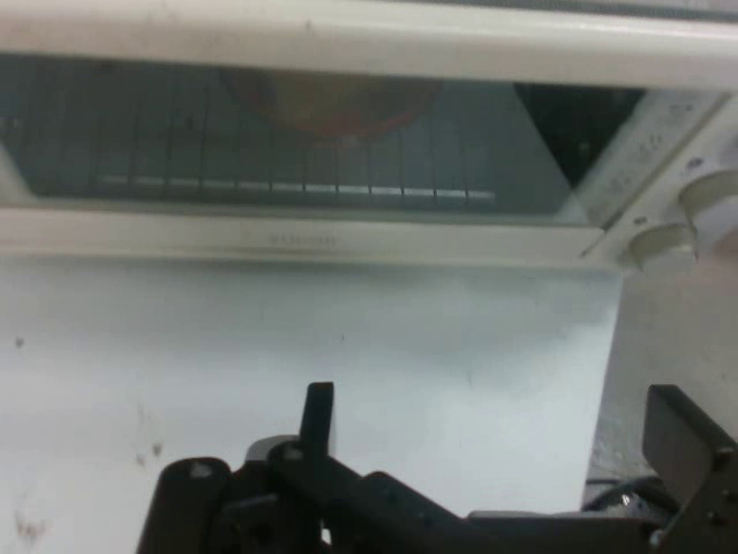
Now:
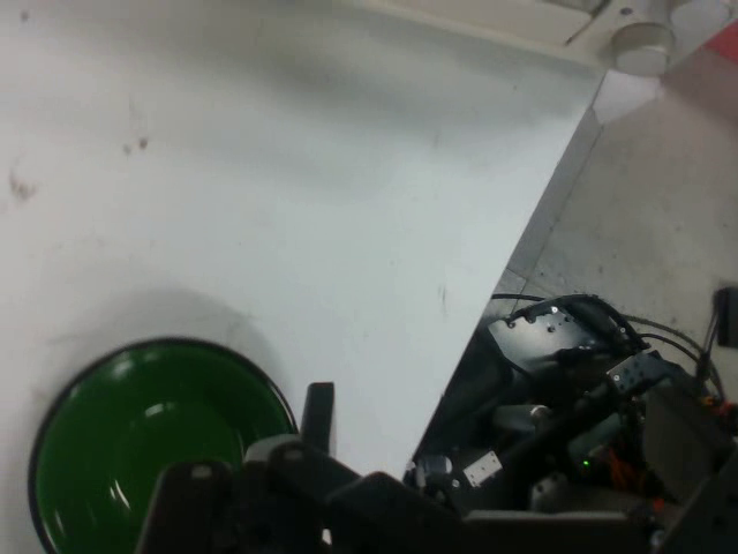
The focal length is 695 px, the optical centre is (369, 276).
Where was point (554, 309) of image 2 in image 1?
[624, 499]
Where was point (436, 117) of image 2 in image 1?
[463, 352]
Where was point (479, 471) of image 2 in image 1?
out of view
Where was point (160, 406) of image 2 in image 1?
out of view
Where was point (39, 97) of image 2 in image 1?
[41, 422]
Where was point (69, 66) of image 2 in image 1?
[71, 381]
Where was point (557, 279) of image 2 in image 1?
[615, 456]
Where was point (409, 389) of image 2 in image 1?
out of view
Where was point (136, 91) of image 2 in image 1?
[144, 393]
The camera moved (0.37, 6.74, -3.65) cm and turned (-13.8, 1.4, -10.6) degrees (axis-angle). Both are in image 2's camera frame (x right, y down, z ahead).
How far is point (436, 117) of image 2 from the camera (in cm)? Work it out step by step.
Same point in image 1: (463, 352)
Lens distortion: small
Without the rotation = (463, 352) rotated by (13.8, -1.4, 10.6) degrees = (446, 199)
Parallax in y = 199 - 117 = 82 px
Pixels from centre = 199 - 276 = -77 px
Depth = (focal length * move down - pixels from centre * move ahead) / parallax = (695 * 6.74 - (-77) * (-3.65)) / 82 = (4684.3 - 281.05) / 82 = 4403.25 / 82 = 53.7 cm
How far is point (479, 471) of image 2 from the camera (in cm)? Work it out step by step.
Same point in image 1: out of view, so can't triangulate
Depth ≈ 76.1 cm
